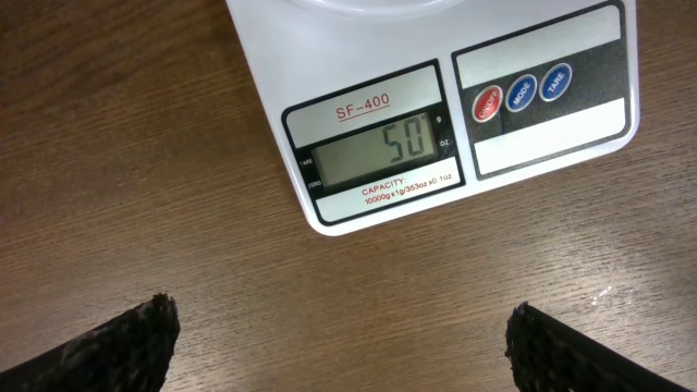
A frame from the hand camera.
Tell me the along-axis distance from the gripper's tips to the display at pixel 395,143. 7.7 cm
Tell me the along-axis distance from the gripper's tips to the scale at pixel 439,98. 8.0 cm
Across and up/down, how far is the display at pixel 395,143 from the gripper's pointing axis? right: 2.1 cm; up: 2.6 cm
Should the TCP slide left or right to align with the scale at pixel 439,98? right
